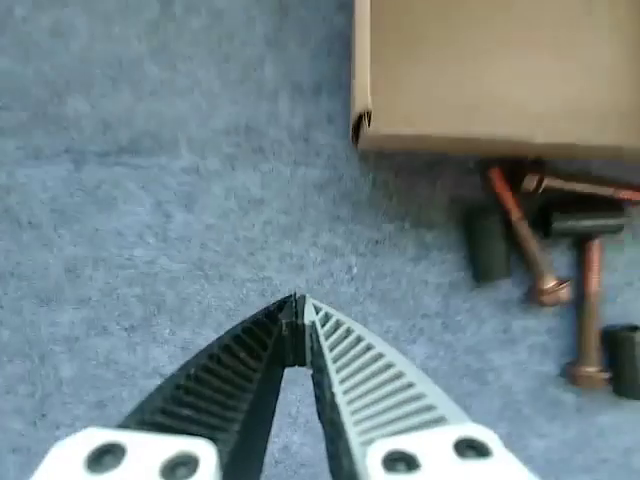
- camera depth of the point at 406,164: 226 mm.
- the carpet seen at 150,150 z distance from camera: 232 mm.
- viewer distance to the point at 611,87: 213 mm.
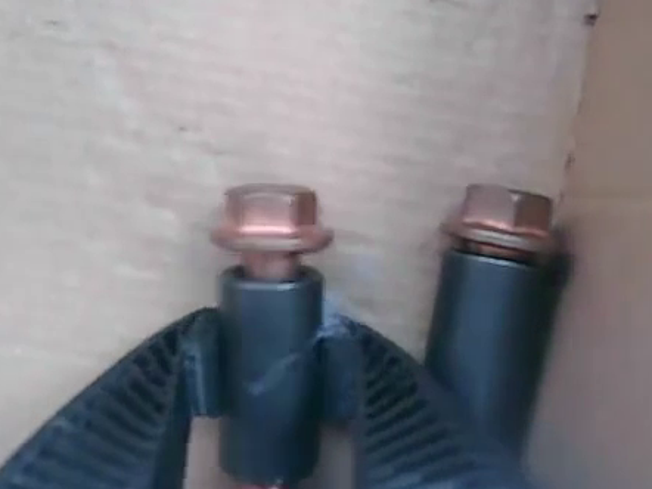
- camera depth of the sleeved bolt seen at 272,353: 113 mm.
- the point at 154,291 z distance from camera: 148 mm.
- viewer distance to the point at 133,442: 90 mm.
